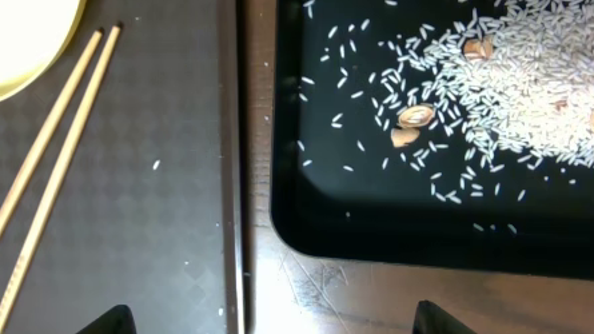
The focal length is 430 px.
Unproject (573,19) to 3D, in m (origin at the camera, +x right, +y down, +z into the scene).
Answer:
(0.141, -0.075, 0.233)

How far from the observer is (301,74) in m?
0.252

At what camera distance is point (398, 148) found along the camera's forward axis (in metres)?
0.253

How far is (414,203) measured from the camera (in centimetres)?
25.7

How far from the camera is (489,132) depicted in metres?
0.247

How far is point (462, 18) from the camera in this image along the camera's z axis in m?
0.238

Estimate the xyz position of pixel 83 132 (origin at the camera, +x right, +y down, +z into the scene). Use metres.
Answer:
(-0.137, -0.022, 0.269)

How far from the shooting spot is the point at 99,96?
0.264 m

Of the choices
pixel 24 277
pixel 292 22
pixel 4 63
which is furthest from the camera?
pixel 24 277

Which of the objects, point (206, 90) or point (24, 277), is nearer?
point (206, 90)

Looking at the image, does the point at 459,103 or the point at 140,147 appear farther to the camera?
the point at 140,147

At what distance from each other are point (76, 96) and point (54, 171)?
0.053m

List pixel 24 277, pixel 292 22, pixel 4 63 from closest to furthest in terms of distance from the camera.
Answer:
pixel 292 22 → pixel 4 63 → pixel 24 277

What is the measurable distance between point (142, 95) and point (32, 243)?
0.133 m

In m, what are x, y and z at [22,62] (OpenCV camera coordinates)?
(-0.174, -0.066, 0.263)

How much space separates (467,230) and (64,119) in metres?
0.257

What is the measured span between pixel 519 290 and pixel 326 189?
5.08 inches

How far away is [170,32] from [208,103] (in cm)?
4.7

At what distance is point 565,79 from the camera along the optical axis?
237 millimetres

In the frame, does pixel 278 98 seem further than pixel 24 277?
No

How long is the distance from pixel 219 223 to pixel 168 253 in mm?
41

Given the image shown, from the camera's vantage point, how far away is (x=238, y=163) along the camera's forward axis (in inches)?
10.15

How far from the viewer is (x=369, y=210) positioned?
0.855ft
